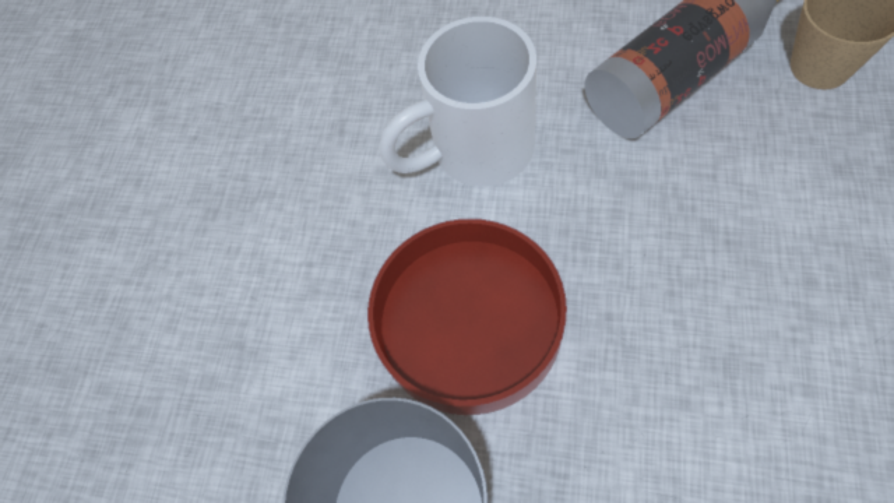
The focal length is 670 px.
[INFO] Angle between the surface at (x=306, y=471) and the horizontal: 89 degrees
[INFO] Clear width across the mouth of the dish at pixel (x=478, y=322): 11 centimeters
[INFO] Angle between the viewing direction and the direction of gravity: 27 degrees
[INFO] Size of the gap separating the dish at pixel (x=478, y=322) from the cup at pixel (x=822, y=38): 22 centimeters
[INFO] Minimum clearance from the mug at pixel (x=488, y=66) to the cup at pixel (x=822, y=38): 18 centimeters
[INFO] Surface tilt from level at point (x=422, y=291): 0 degrees
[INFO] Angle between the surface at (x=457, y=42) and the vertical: 0 degrees
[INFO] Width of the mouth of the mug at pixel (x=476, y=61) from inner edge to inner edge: 6 centimeters
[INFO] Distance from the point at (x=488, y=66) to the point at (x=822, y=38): 21 centimeters
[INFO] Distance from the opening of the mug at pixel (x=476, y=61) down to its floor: 8 centimeters
